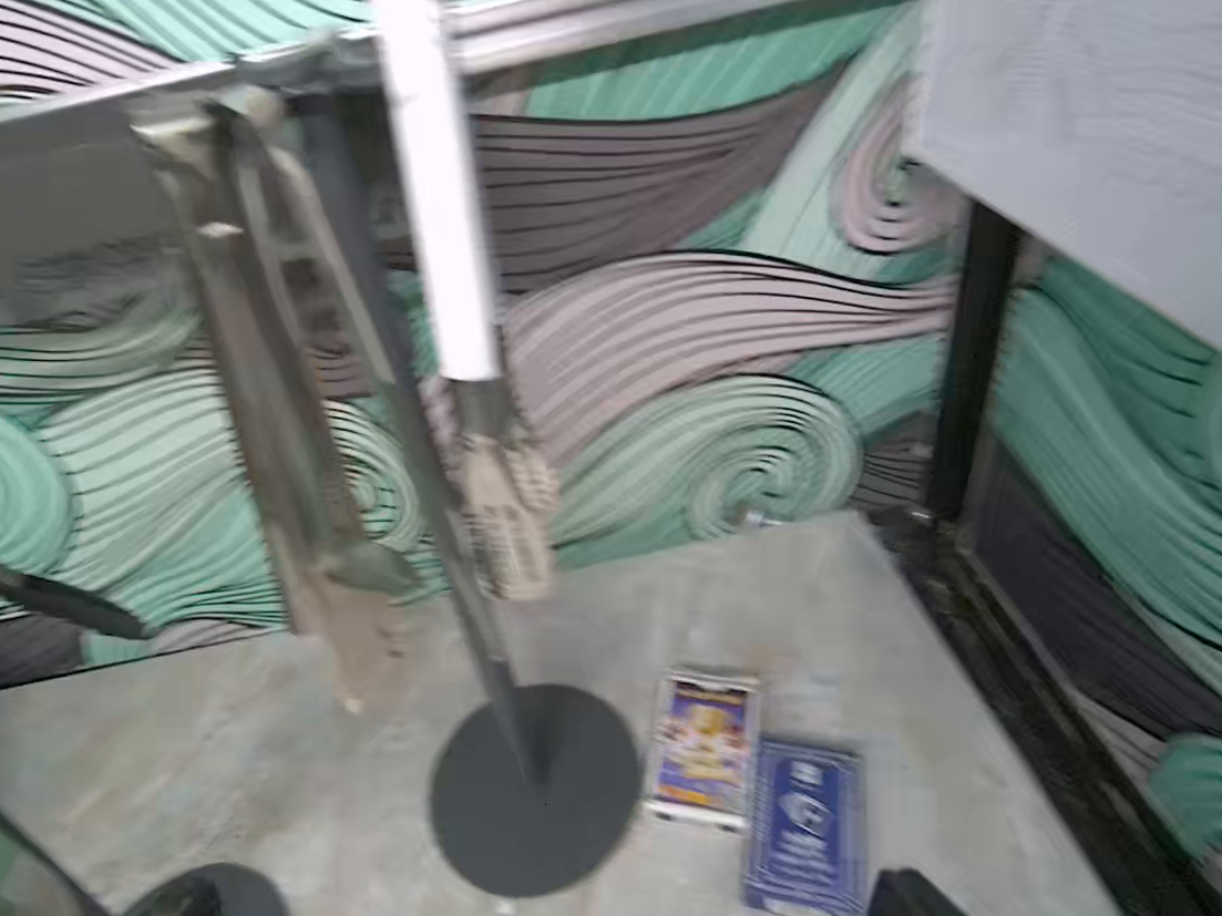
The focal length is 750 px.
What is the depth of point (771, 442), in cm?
59.7
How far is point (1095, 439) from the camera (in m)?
0.43
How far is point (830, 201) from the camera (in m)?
0.49
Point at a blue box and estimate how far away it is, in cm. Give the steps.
Location: (802, 880)
Opposite edges: (751, 825), (861, 837)
Span in pixels = √((861 - 751)² + (837 - 825)²) = 111 px
Real span ≈ 6.1 cm
Distance from the camera = focal length · real span / span in pixels = 750 · 6.1 / 111 = 41.2 cm
